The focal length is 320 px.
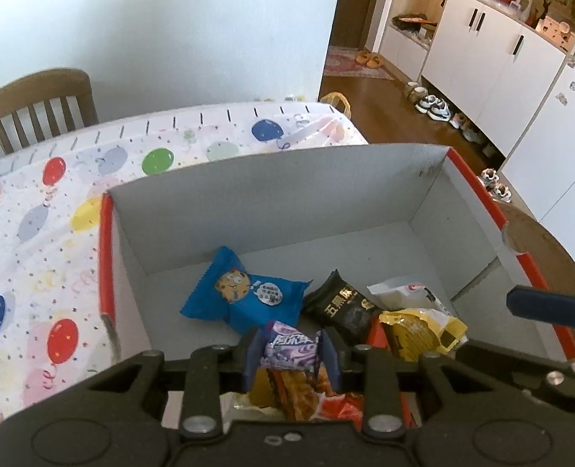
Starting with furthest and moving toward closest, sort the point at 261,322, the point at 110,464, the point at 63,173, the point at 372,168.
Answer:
the point at 63,173, the point at 372,168, the point at 261,322, the point at 110,464

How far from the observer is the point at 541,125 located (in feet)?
3.831

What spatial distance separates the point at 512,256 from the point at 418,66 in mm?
2380

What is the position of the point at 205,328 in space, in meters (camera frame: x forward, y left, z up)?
(0.229, 0.064, -0.072)

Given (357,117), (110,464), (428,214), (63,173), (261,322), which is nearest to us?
(110,464)

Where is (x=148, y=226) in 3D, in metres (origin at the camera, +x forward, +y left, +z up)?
(0.207, 0.098, 0.007)

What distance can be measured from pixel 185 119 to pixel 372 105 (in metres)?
1.818

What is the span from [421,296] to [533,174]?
5.518ft

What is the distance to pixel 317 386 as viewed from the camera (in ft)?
0.498

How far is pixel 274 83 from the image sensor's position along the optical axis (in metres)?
1.059

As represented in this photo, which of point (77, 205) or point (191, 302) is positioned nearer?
point (191, 302)

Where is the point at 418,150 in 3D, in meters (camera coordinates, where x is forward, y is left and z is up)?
(0.234, -0.105, 0.069)

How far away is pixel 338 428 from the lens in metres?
0.056

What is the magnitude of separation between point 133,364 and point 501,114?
198.7 cm

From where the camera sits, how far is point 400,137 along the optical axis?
1.725 m

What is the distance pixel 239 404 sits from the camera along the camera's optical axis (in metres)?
0.192

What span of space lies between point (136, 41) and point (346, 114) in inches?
29.85

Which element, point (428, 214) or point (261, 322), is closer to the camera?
point (261, 322)

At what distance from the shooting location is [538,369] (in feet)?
0.248

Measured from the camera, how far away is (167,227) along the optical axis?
8.52 inches

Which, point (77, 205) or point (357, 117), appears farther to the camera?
point (357, 117)

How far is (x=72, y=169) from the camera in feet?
1.052

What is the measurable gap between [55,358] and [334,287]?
9.53 inches
